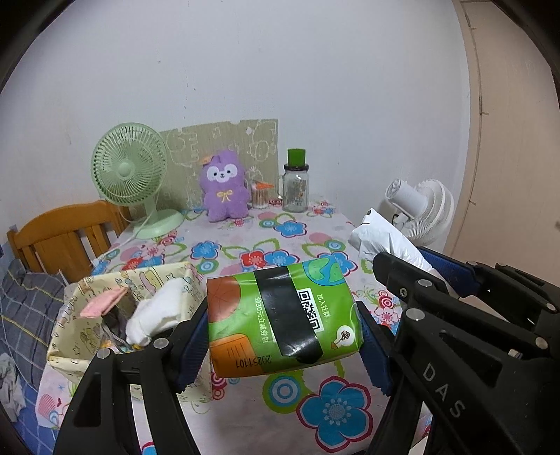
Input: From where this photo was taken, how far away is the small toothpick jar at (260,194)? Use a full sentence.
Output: The z-distance from the camera to the small toothpick jar at (260,194) is 65.3 cm.
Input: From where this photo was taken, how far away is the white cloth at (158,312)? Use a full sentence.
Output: The z-distance from the camera to the white cloth at (158,312) is 19.8 cm.
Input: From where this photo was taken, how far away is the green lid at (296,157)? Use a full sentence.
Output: The z-distance from the camera to the green lid at (296,157) is 57.1 cm.
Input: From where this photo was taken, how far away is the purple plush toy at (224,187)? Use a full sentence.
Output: The z-distance from the camera to the purple plush toy at (224,187) is 58.0 cm.
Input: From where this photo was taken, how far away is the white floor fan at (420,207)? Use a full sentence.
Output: The z-distance from the camera to the white floor fan at (420,207) is 67.9 cm.
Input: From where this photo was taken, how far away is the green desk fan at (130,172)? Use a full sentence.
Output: The z-distance from the camera to the green desk fan at (130,172) is 39.2 cm.
